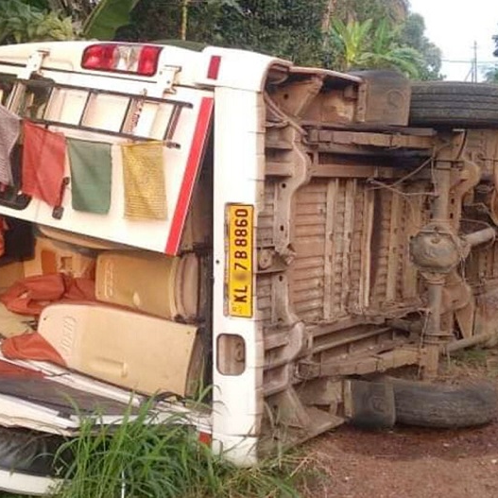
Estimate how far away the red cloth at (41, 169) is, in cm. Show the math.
Endpoints: (24, 120), (60, 207)
True span ≈ 43.7 cm
Apparent span = √((60 − 24)² + (207 − 120)²) = 94 px
Focal length ≈ 930 px
Distance = focal length × true span ÷ apparent span = 930 × 43.7 ÷ 94 = 432.4 cm
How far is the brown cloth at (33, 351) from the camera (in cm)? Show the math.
Endpoints: (0, 347), (61, 355)
True span ≈ 31.0 cm
Apparent span = √((61 − 0)² + (355 − 347)²) = 62 px
Distance = focal length × true span ÷ apparent span = 930 × 31.0 ÷ 62 = 465.0 cm
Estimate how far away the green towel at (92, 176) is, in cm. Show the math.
Endpoints: (89, 140), (93, 213)
True span ≈ 32.3 cm
Apparent span = √((93 − 89)² + (213 − 140)²) = 73 px
Distance = focal length × true span ÷ apparent span = 930 × 32.3 ÷ 73 = 411.5 cm
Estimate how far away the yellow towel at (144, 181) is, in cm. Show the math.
Endpoints: (142, 141), (146, 221)
True span ≈ 33.2 cm
Apparent span = √((146 − 142)² + (221 − 141)²) = 80 px
Distance = focal length × true span ÷ apparent span = 930 × 33.2 ÷ 80 = 386.0 cm
